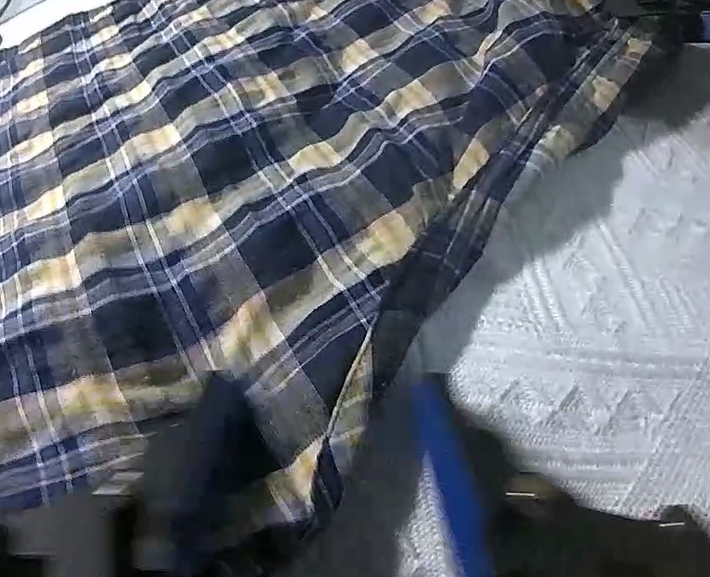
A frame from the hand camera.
Relative to the camera, point <334, 452> sits at a depth of 0.112 m.
Relative to the camera, point <128, 28> sits at a depth of 0.238 m.
Relative to the camera, point <241, 48> sits at a depth of 0.204 m.
Relative to the camera, point <393, 418> sits at a depth of 0.129 m.
Relative to the camera, point <322, 261> sits at a depth of 0.143 m.
Relative to the camera, point <593, 207> sits at a depth of 0.171 m.
The camera is separated from point <147, 409> by 0.112 m.
